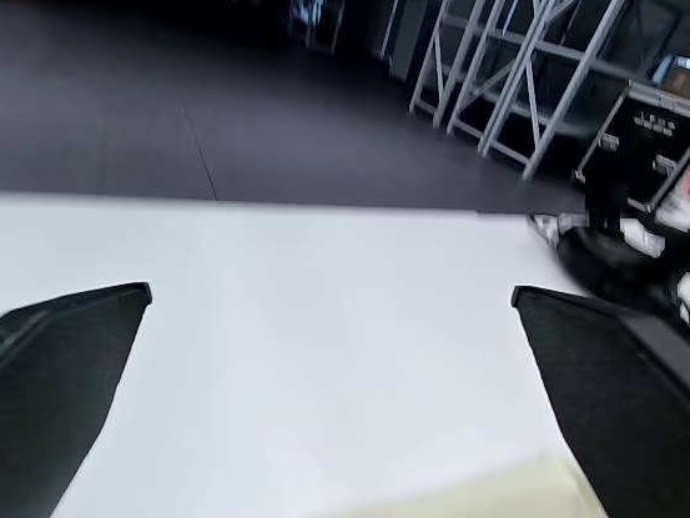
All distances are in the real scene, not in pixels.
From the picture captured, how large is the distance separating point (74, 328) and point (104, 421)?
1.05 inches

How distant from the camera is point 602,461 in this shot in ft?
0.220

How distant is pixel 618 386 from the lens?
0.211 feet

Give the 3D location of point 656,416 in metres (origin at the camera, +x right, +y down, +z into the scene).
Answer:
(0.046, 0.023, 0.056)

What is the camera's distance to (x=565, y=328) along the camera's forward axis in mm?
81

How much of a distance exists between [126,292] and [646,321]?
4.17 inches

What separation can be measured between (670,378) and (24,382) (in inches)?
3.79

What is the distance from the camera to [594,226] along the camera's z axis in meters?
0.513

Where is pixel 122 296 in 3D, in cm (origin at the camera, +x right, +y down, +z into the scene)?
(-5.2, 0.9, 8.6)

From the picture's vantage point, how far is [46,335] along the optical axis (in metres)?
0.061

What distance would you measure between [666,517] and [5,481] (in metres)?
0.093

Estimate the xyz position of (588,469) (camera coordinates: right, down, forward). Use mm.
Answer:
(46, 40, 72)

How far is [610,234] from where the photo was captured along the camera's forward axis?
1.630ft

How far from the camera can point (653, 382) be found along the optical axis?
58 millimetres

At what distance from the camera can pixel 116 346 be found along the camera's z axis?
0.280 ft

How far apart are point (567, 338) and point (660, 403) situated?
2.5 cm

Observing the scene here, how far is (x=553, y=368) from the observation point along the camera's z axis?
0.085 m
